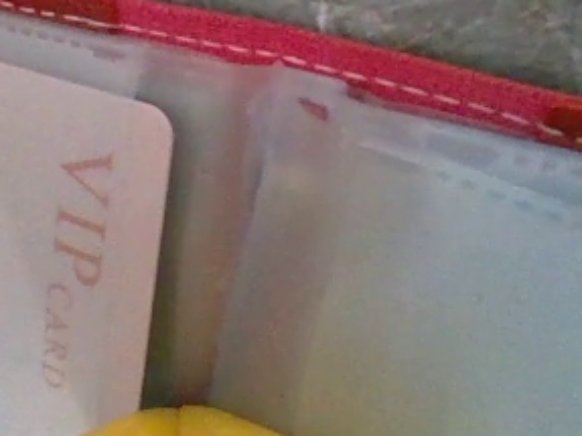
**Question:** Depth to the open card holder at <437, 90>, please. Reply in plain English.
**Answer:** The open card holder at <437, 90> sits 7.4 cm from the camera.

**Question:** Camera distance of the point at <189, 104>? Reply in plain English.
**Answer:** The camera is separated from the point at <189, 104> by 8.2 cm.

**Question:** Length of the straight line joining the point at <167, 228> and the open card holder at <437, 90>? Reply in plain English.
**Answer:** distance from the point at <167, 228> to the open card holder at <437, 90> is roughly 3.3 cm

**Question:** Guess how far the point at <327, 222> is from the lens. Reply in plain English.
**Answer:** The point at <327, 222> is at a depth of 8.2 cm.

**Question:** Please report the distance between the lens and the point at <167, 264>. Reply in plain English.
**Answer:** The depth of the point at <167, 264> is 9.0 cm.

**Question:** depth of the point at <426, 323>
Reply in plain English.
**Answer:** The depth of the point at <426, 323> is 8.1 cm.

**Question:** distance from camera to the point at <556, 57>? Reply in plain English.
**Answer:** In this image, the depth of the point at <556, 57> is roughly 7.1 cm.

